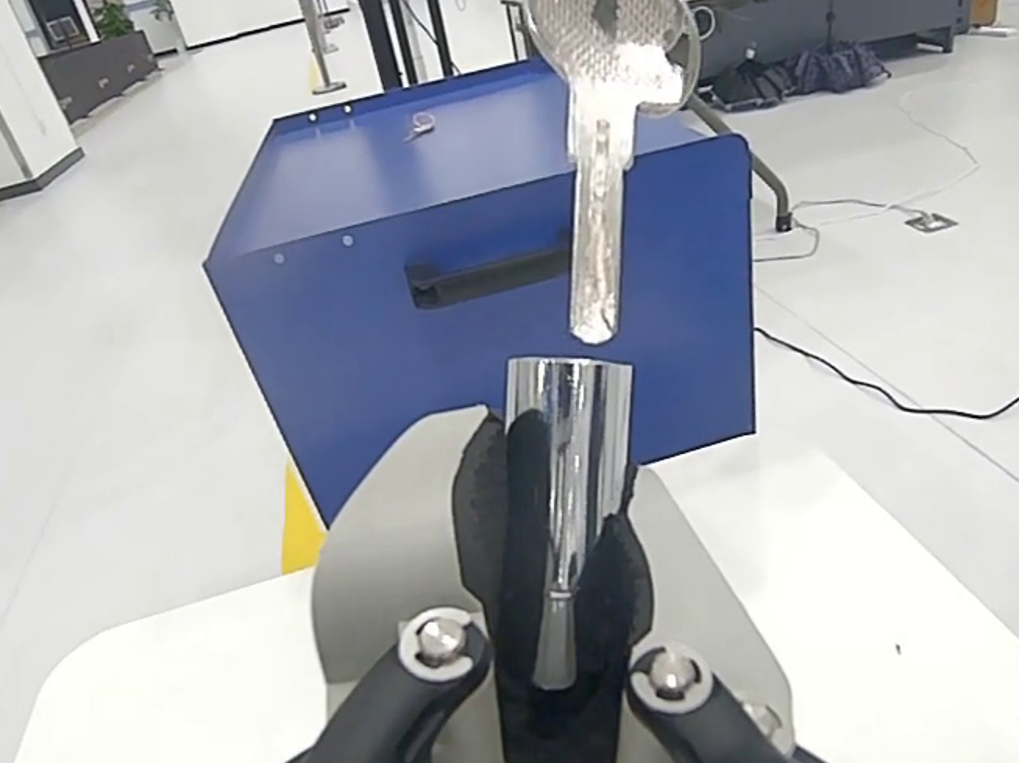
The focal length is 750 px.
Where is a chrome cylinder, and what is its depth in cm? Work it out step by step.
Pixel: (576, 406)
Opposite edges: (560, 689), (570, 360)
Size in the image = √((570 - 560)² + (689 - 360)²) = 329 px
Physical size ≈ 5.2 cm
Depth = focal length · physical size / size in the image = 750 · 5.2 / 329 = 11.9 cm
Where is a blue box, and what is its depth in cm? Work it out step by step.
Pixel: (381, 264)
Opposite edges: (233, 326), (749, 232)
Size in the image = √((749 - 233)² + (326 - 232)²) = 524 px
Physical size ≈ 39.9 cm
Depth = focal length · physical size / size in the image = 750 · 39.9 / 524 = 57.1 cm
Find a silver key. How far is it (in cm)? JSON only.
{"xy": [610, 28], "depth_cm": 11.6}
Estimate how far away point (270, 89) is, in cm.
565.0
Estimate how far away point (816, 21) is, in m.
3.995
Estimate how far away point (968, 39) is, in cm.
436.3
